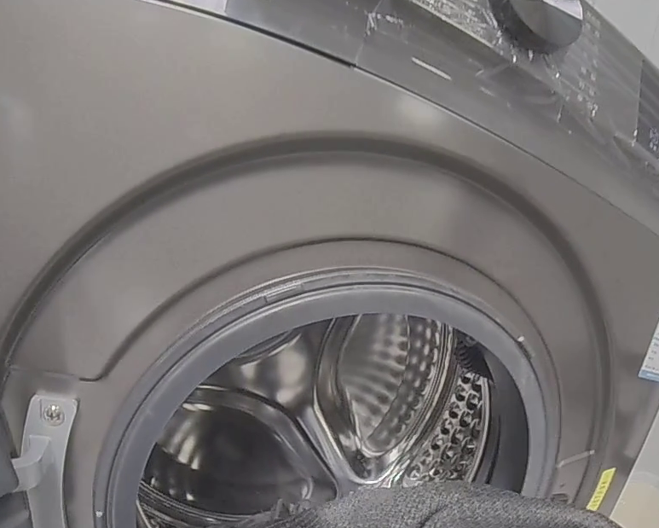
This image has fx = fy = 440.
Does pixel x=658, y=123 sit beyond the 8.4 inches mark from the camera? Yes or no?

yes

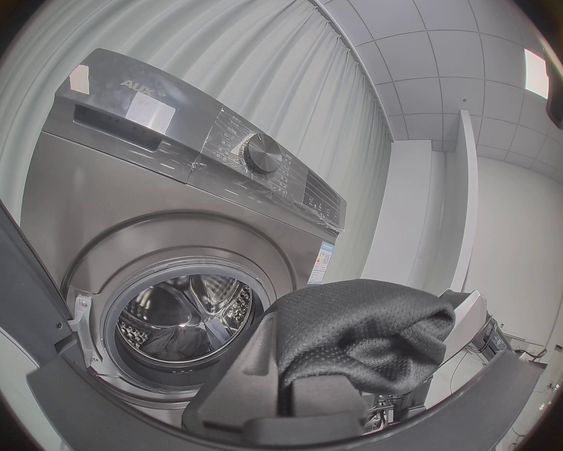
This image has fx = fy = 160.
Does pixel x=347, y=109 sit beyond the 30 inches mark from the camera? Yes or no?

yes

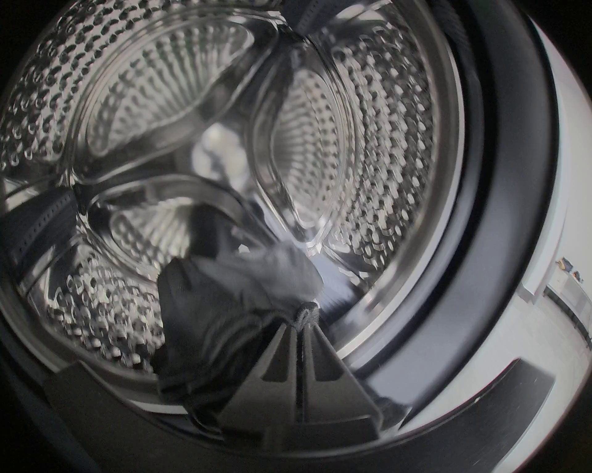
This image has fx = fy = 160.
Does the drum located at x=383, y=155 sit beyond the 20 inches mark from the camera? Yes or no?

no

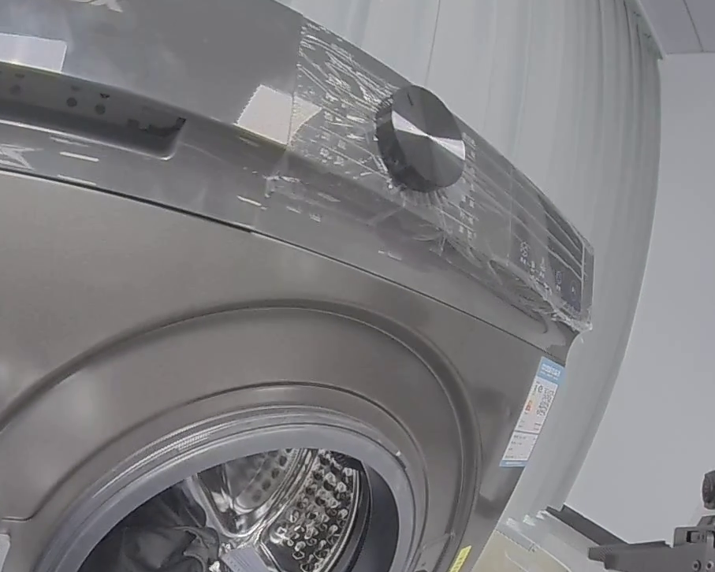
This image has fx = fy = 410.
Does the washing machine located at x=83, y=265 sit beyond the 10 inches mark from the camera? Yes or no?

no

